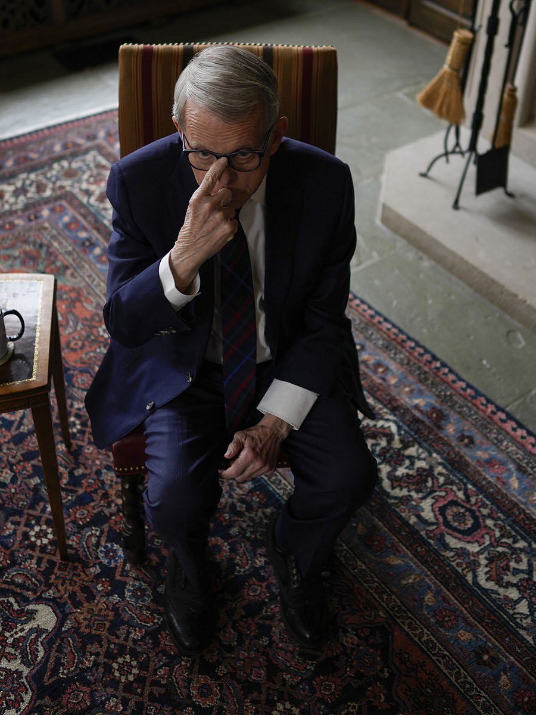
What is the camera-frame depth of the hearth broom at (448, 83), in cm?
287.5
